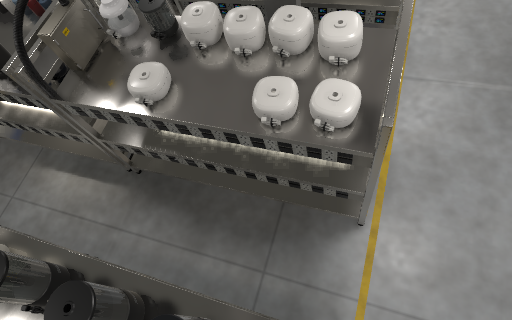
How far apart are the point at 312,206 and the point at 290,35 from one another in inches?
45.57

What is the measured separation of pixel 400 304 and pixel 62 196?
276.8 centimetres

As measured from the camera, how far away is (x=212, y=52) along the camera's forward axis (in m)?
1.875

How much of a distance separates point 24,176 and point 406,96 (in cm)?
343.7

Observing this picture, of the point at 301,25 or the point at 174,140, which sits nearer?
the point at 301,25

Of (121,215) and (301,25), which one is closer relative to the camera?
(301,25)

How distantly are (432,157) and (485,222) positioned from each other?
539 mm

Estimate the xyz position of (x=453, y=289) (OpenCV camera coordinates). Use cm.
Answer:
(120.1, 78.7, 206.0)

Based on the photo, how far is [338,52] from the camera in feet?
5.227

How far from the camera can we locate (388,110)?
1.244 metres

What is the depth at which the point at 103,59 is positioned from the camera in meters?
2.028

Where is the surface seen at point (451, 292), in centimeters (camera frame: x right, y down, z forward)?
(118.6, 80.4, 205.5)

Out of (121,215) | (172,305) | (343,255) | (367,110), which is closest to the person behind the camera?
(172,305)

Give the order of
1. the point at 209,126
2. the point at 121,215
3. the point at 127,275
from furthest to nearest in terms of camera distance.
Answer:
the point at 121,215, the point at 209,126, the point at 127,275

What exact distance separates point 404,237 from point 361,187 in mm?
686

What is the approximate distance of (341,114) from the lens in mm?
1414

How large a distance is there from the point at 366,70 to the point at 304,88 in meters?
0.305

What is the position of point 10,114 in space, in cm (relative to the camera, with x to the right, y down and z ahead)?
(-192.4, -35.6, 265.5)

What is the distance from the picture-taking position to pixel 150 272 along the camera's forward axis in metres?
2.481

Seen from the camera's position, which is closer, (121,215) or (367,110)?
(367,110)

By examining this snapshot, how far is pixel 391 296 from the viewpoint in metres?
2.108

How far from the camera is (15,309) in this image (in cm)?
142.0

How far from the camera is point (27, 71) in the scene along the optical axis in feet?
5.919
